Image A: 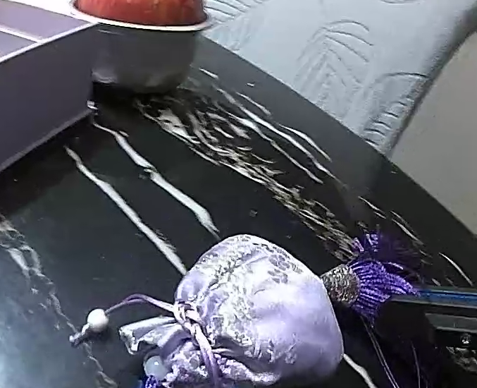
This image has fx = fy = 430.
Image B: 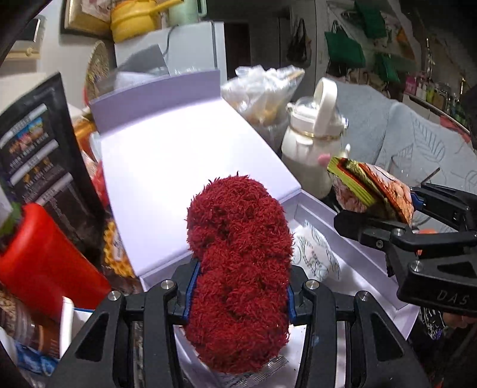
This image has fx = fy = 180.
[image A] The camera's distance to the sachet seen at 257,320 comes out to 125 millimetres.
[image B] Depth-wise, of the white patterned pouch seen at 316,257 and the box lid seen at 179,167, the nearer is the white patterned pouch.
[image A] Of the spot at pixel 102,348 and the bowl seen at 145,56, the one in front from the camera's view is the spot at pixel 102,348.
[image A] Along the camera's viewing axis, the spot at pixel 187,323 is 122 millimetres out.
